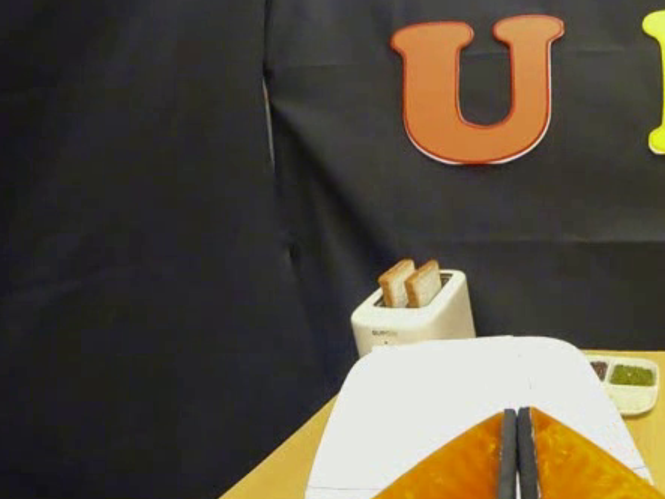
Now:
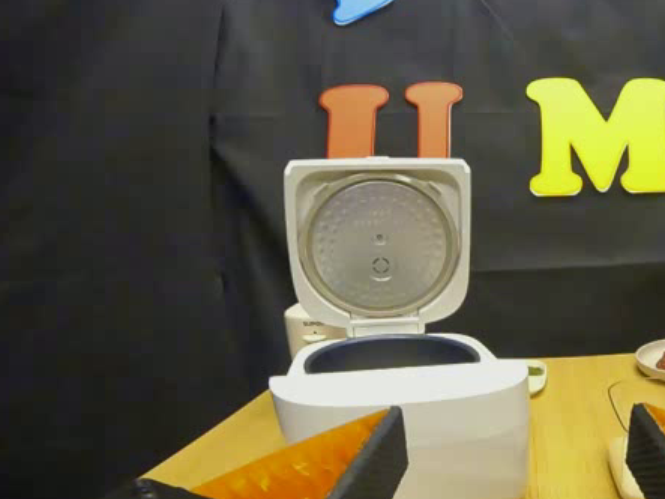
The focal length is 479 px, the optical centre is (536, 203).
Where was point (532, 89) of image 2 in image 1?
[649, 22]
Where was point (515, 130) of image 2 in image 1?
[630, 72]
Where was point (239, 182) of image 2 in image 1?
[303, 141]
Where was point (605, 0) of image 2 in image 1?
out of view
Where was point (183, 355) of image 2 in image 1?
[250, 339]
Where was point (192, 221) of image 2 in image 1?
[253, 192]
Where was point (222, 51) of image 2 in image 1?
out of view
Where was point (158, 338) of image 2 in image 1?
[220, 325]
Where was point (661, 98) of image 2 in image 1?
out of view
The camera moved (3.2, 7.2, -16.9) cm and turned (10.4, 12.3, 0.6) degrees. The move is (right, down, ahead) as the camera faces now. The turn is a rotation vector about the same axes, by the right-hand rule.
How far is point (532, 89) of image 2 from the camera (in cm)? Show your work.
In image 1: (649, 22)
Lens distortion: too large to triangulate
Depth by eye ≈ 99.5 cm
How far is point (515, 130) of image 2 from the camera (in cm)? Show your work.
In image 1: (630, 72)
Lens distortion: too large to triangulate
Depth by eye ≈ 99.1 cm
